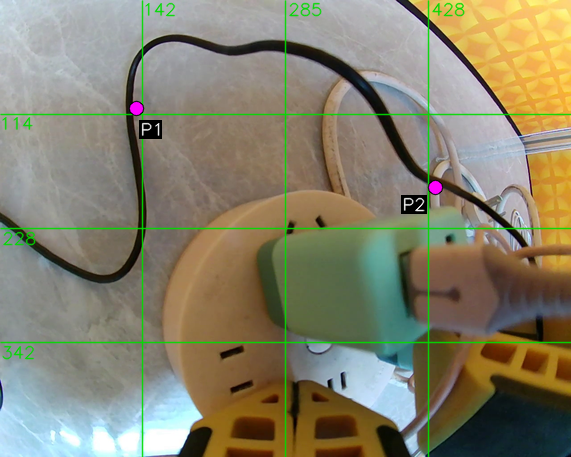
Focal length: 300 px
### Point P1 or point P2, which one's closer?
point P1

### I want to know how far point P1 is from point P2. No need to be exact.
7 in

